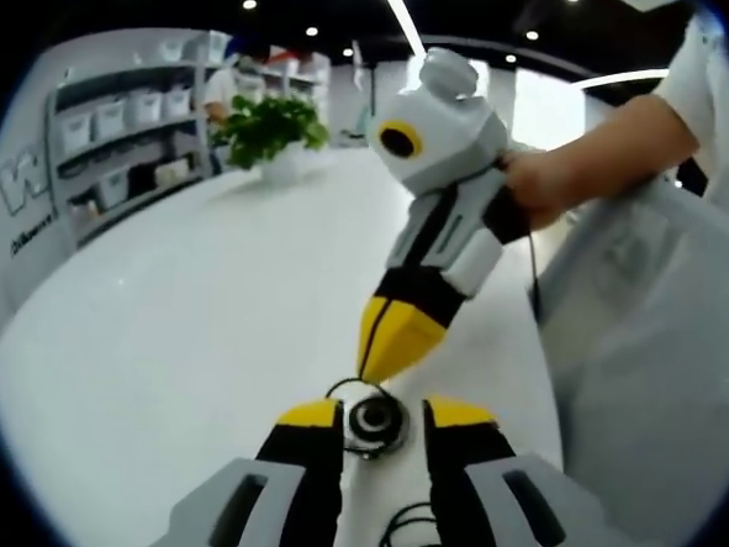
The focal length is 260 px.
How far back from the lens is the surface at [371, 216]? It's roughly 0.466 meters from the lens.
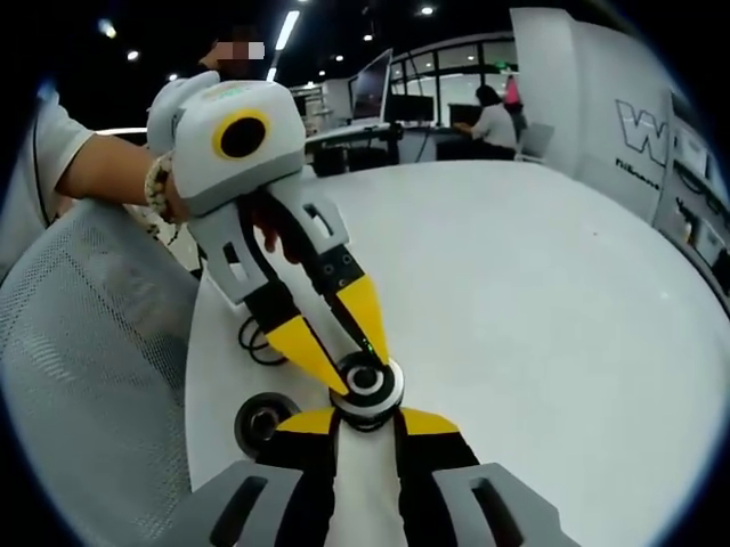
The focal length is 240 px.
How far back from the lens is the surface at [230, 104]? It's roughly 0.067 meters from the lens.
